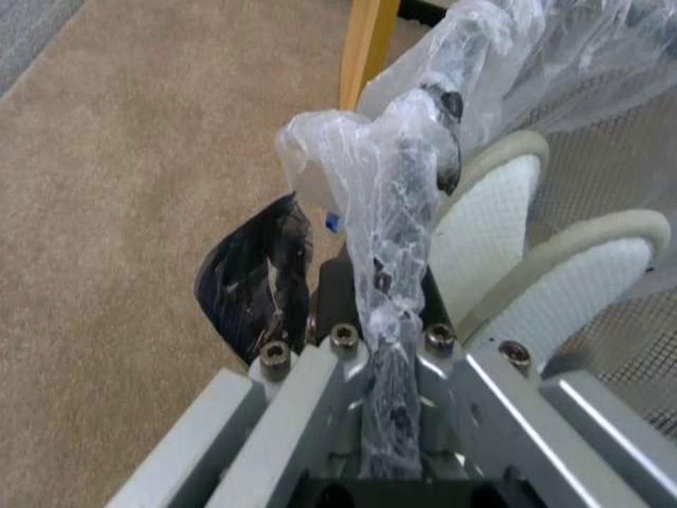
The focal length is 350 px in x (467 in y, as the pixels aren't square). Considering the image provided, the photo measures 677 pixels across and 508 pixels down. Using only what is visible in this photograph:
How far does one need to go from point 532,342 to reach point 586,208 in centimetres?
6.5

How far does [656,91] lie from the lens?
13.6 centimetres

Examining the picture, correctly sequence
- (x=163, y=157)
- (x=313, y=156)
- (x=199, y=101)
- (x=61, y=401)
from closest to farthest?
(x=313, y=156) < (x=61, y=401) < (x=163, y=157) < (x=199, y=101)

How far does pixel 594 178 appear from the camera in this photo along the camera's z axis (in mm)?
163

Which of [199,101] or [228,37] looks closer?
[199,101]

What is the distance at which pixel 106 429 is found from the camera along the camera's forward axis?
0.349 meters

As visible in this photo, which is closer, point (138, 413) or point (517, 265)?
point (517, 265)

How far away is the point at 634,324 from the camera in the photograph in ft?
0.582

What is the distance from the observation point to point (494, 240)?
0.141 m

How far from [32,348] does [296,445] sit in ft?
1.457

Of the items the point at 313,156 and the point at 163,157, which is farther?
the point at 163,157

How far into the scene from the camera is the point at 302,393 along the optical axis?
0.079 m

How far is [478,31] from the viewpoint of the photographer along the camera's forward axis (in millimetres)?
109

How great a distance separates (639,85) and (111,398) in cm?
45.9

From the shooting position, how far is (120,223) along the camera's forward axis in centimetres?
46.1

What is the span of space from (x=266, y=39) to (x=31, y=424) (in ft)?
2.130

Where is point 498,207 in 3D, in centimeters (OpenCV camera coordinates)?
(6.5, -1.5, 14.0)

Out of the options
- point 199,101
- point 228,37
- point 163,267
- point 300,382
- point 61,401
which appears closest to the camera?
point 300,382

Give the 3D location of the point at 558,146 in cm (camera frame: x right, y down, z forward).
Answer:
(10.1, -3.7, 15.6)

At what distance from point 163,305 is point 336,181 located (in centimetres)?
38.2

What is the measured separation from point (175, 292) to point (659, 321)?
44.9 centimetres

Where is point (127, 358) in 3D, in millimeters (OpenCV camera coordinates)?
(-238, 87, 385)

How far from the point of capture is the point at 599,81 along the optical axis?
0.135m
